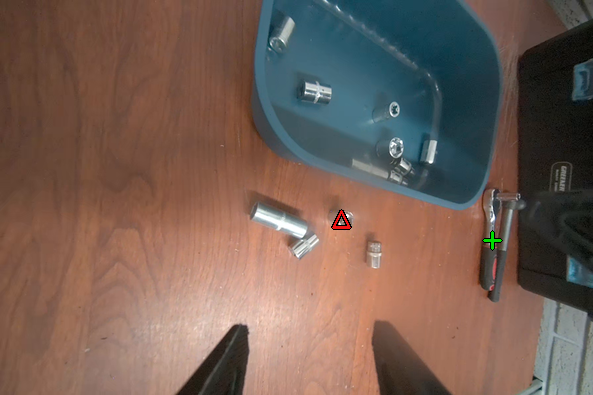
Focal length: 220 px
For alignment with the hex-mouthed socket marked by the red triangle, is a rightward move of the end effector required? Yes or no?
Yes.
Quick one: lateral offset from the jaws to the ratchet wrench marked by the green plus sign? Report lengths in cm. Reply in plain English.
Roughly 28 cm to the right for the ratchet wrench marked by the green plus sign.
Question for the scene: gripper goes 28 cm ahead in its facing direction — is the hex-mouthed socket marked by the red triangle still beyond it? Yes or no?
No.
